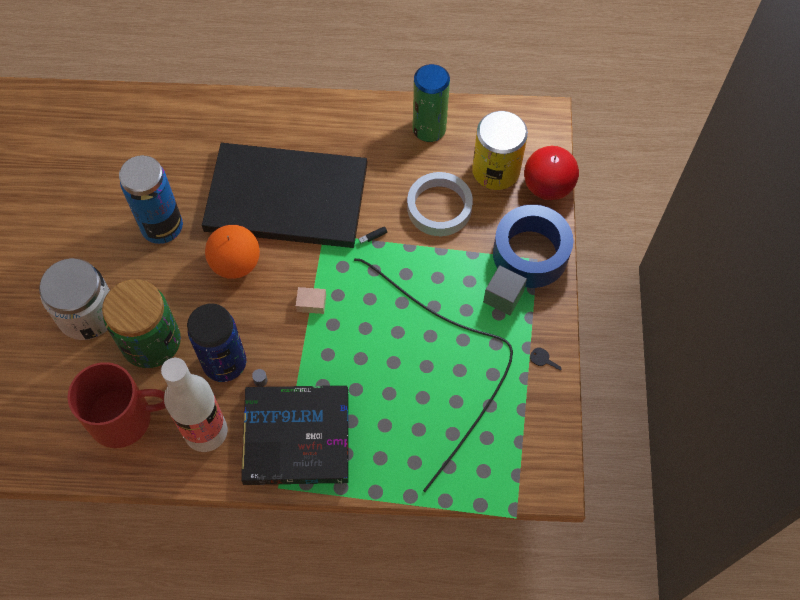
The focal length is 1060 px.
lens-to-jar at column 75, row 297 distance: 1.44 m
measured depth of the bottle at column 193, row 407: 1.31 m
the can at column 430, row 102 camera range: 1.56 m
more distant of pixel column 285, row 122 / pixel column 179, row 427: Pixel column 285, row 122
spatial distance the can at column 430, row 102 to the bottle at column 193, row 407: 0.58 m
